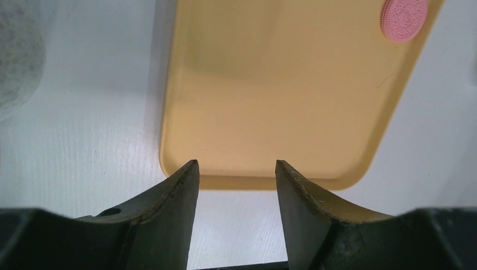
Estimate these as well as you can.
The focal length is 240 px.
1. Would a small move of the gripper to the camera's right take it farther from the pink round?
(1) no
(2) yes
1
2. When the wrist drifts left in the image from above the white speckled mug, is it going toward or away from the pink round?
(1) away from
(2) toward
1
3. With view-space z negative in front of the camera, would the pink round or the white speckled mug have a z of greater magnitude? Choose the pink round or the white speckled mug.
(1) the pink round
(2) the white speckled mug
1
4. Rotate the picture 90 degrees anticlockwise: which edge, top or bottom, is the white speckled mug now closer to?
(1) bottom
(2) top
1
